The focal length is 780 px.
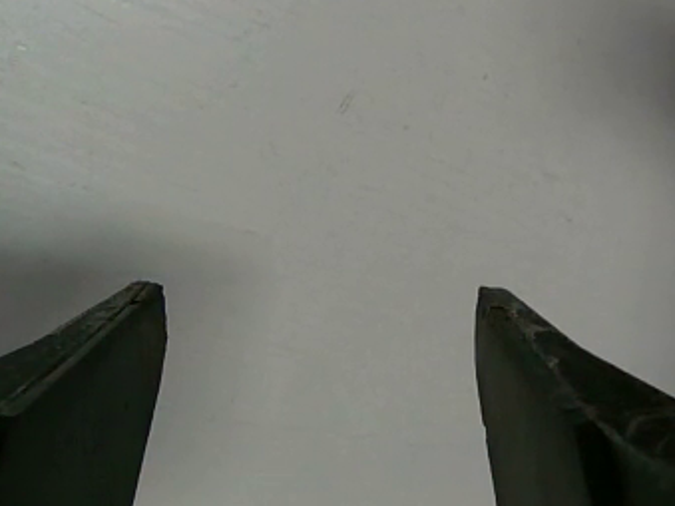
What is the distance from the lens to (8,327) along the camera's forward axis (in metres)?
0.208

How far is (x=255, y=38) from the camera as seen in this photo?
219mm

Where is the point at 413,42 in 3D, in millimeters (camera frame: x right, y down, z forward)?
(24, -68, 249)

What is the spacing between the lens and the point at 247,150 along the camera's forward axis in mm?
229

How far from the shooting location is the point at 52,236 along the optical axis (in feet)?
0.678

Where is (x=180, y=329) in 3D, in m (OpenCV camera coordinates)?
(-0.047, 0.023, 0.237)

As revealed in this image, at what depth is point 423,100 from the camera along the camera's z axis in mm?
258

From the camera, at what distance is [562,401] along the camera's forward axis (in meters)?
0.089

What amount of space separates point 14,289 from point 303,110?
0.096 meters

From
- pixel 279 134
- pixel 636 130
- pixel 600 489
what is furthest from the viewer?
pixel 636 130

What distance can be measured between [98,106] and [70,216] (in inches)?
1.19

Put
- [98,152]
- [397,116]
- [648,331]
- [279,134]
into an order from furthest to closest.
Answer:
[648,331]
[397,116]
[279,134]
[98,152]

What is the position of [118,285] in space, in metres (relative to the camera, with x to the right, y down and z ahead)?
(-0.062, 0.009, 0.221)

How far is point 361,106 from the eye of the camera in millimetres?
246

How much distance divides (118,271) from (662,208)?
9.77 inches

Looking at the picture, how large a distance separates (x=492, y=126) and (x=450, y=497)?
15.9 centimetres

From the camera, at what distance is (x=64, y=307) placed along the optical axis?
21.5 centimetres

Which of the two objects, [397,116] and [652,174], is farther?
[652,174]

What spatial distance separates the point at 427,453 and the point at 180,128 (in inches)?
6.80

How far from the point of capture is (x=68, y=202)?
0.206m

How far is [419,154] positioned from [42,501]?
19.3cm

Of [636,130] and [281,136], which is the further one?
[636,130]

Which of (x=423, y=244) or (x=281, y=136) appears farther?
(x=423, y=244)
